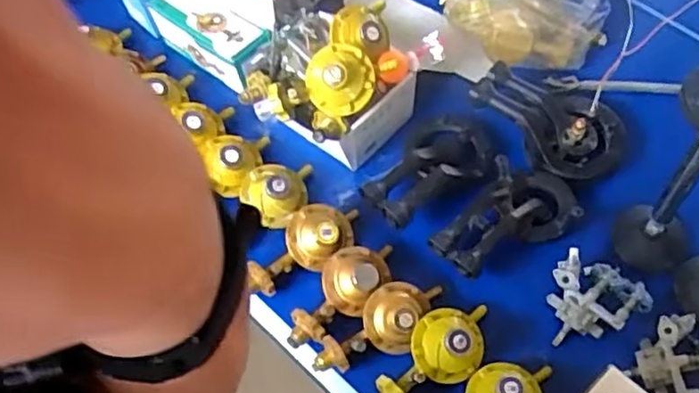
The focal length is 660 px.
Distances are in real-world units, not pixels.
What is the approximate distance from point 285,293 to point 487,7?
0.520m

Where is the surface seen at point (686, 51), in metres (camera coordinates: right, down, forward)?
(0.485, -0.209, 0.925)

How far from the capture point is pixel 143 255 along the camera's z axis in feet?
0.452

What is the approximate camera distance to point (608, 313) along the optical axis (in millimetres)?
722

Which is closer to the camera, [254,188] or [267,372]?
[254,188]

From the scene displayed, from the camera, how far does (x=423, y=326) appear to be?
0.732 m

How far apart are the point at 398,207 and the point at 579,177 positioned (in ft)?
0.854

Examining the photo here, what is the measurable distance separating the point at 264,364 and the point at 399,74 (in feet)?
2.720

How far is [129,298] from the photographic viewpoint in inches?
5.38

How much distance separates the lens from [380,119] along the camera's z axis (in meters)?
0.890

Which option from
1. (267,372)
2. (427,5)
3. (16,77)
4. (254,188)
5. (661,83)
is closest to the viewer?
(16,77)

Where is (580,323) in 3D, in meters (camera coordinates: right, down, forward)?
(0.269, 0.147, 0.731)

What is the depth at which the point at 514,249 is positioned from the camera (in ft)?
2.682

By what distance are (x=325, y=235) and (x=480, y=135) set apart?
26.6 centimetres

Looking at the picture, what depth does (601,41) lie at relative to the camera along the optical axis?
981 millimetres

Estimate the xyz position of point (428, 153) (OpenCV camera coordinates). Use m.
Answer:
(0.104, -0.055, 0.856)

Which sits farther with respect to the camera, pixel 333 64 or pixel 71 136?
pixel 333 64

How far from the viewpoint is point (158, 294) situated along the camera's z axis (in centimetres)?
14.5

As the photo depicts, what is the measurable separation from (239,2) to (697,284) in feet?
2.403

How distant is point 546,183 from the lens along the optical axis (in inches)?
33.94

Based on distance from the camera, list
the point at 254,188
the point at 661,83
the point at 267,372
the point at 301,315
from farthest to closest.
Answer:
1. the point at 267,372
2. the point at 661,83
3. the point at 254,188
4. the point at 301,315

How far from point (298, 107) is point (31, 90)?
74.9 cm

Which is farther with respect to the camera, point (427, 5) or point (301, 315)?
point (427, 5)
